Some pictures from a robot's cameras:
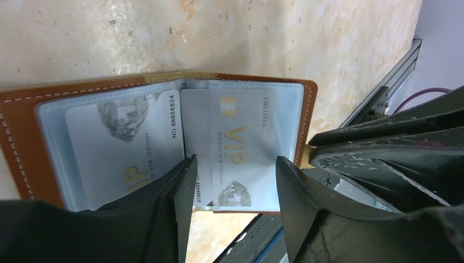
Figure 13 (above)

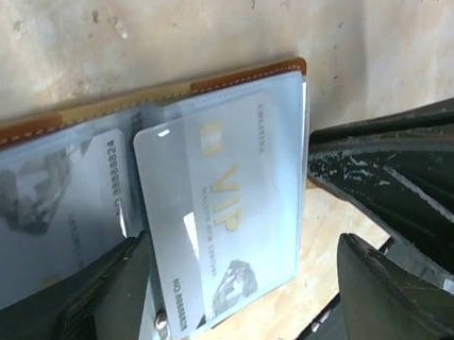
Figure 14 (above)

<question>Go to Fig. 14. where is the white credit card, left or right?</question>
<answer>left</answer>
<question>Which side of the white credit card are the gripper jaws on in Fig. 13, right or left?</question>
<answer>right</answer>
